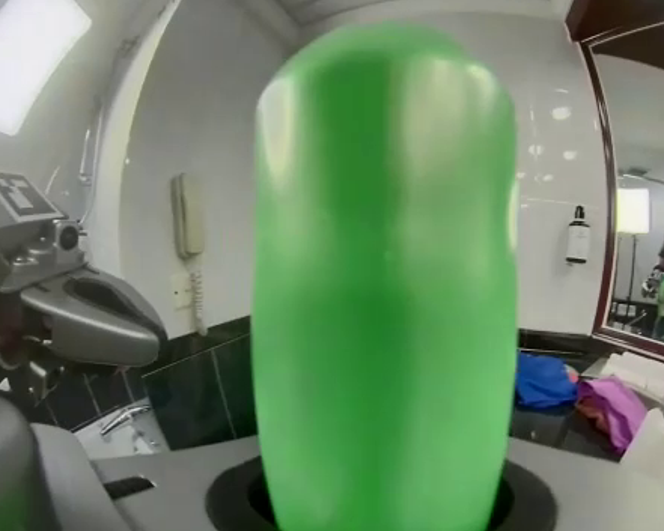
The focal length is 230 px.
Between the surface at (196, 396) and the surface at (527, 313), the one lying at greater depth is the surface at (196, 396).
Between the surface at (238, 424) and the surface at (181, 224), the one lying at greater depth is the surface at (238, 424).
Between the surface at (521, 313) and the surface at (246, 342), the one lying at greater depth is the surface at (246, 342).
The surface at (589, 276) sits 40.7 centimetres from the camera.
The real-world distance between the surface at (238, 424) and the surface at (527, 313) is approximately 107.8 centimetres.
